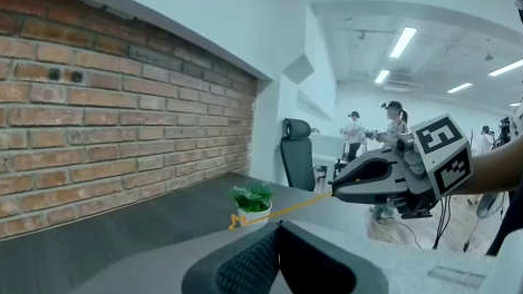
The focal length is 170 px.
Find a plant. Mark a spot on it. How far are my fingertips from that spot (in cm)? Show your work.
Where the fingertips would meet: pixel (291, 211), depth ≈ 11.0 cm
Plant: pixel (254, 198), depth ≈ 45.3 cm
Forward = object depth - fingertip depth = 45.3 - 11.0 = 34.3 cm
Right of the fingertips ≈ -8.0 cm
Down from the fingertips ≈ 12.8 cm
Total distance = √(forward² + right² + down²) = √(34.3² + (-8.0)² + 12.8²) = 37.5 cm
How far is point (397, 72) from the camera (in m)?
4.543
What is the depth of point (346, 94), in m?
5.125
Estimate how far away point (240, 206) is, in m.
0.468
